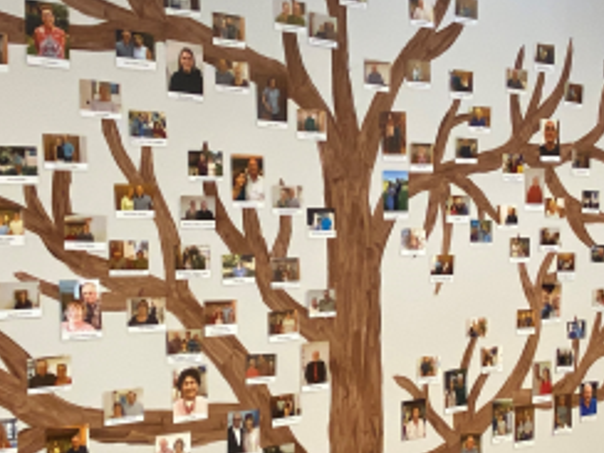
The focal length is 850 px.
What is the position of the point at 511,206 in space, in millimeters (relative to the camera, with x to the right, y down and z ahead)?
(535, -49, 2154)

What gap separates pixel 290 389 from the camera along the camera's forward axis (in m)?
1.80

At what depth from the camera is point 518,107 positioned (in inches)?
85.7

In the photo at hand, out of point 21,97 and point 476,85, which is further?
point 476,85

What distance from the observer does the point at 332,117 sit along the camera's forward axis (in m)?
1.87

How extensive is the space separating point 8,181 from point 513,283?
1.25m

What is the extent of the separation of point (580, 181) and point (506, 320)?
46 cm

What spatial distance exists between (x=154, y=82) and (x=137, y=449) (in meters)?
0.69

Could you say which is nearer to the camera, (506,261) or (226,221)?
(226,221)

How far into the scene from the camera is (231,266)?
1.72 m

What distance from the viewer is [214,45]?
1726 mm

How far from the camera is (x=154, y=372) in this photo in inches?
64.6

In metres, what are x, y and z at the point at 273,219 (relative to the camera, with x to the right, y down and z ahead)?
(-0.06, -0.01, 1.79)

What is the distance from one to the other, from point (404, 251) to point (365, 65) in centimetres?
43

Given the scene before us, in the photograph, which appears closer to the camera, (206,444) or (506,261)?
(206,444)

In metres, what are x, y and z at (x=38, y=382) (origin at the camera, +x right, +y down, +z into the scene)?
(-0.46, 0.28, 1.53)

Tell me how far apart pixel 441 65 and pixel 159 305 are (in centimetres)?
89

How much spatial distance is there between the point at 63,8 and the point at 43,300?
1.69ft

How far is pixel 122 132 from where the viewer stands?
1.63 meters

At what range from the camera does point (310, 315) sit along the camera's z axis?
1825 millimetres

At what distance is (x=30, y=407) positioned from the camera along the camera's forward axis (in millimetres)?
1522
